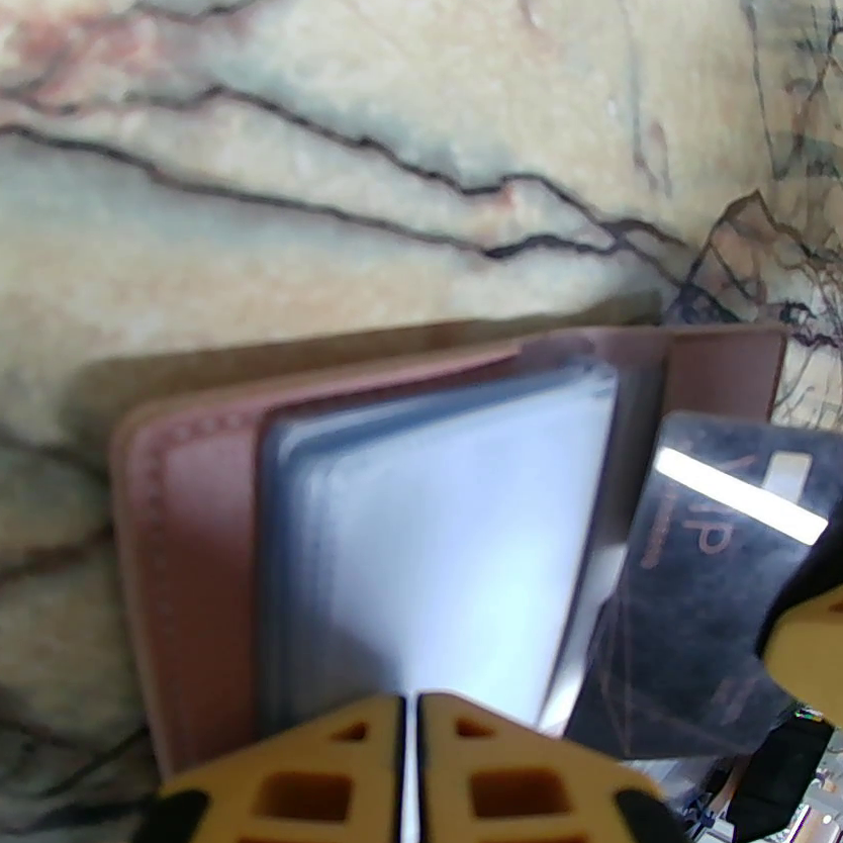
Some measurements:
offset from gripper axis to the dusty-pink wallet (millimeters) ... left: 19; up: 41
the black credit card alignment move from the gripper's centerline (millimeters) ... right: 62; up: 0
